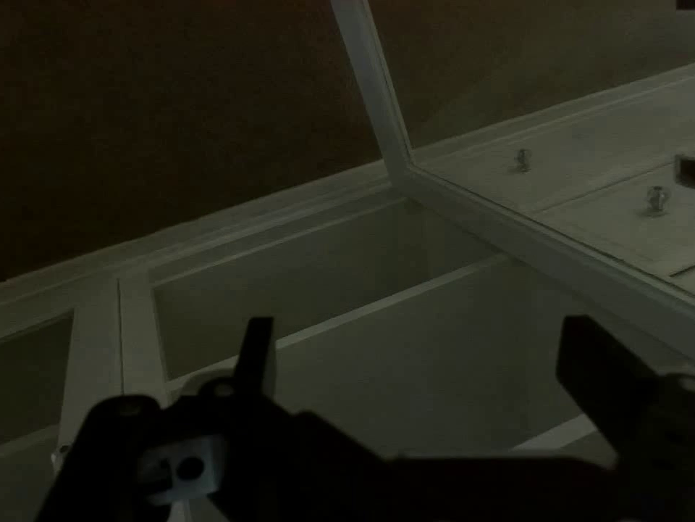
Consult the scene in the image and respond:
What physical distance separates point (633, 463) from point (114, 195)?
96.1 centimetres

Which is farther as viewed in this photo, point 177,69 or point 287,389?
point 177,69

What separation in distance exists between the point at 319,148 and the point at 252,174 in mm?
141

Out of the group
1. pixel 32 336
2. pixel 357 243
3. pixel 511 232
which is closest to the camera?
pixel 511 232

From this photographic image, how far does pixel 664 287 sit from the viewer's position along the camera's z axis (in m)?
0.485

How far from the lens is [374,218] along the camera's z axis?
38.45 inches

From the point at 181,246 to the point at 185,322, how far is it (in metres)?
0.132

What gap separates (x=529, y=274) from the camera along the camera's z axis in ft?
2.416

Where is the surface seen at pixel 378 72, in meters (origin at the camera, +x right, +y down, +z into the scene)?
(0.042, -0.263, 0.748)

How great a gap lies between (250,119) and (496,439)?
2.278ft

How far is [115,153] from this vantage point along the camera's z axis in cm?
89.3

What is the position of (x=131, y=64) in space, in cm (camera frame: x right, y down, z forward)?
(-35.2, -32.0, 84.9)

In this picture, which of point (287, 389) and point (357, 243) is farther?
point (357, 243)

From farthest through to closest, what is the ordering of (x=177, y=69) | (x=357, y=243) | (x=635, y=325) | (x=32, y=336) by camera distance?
(x=357, y=243)
(x=177, y=69)
(x=32, y=336)
(x=635, y=325)

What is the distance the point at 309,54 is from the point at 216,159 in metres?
0.253

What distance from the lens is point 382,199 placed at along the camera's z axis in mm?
979

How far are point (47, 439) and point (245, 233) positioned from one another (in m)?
0.438

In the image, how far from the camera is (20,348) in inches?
29.31

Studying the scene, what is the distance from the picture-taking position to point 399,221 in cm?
99.6

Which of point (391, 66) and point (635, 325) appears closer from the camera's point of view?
point (635, 325)

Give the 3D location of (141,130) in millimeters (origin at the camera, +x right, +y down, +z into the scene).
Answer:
(-353, -223, 895)

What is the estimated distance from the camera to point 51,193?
0.878 metres

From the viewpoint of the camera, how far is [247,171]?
3.265 feet
